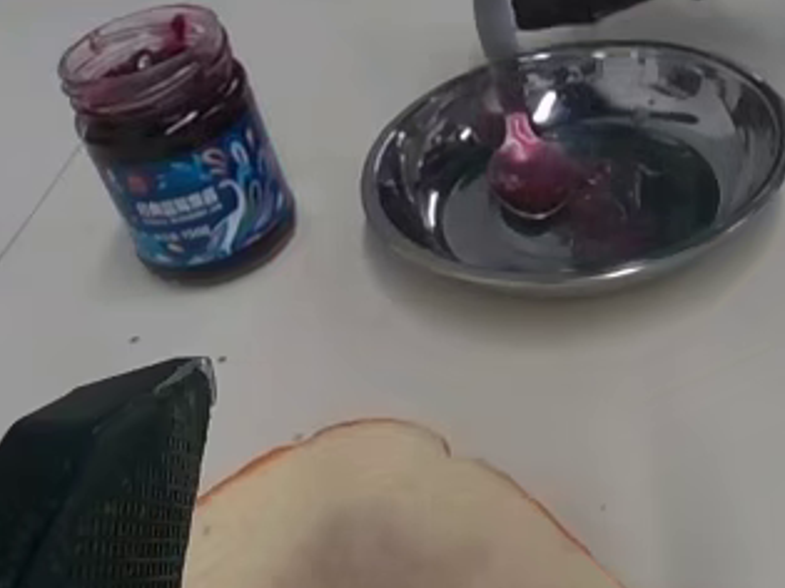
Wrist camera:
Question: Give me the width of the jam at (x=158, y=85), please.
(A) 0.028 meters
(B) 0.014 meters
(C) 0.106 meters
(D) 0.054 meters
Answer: D

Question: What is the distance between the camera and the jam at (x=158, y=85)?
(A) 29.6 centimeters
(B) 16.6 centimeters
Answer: A

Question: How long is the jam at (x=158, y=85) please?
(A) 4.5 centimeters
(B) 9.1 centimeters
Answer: B

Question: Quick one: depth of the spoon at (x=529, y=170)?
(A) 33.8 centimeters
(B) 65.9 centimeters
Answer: A

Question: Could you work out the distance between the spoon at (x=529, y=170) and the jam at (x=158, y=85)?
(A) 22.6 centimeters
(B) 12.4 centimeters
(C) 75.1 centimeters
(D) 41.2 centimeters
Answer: B

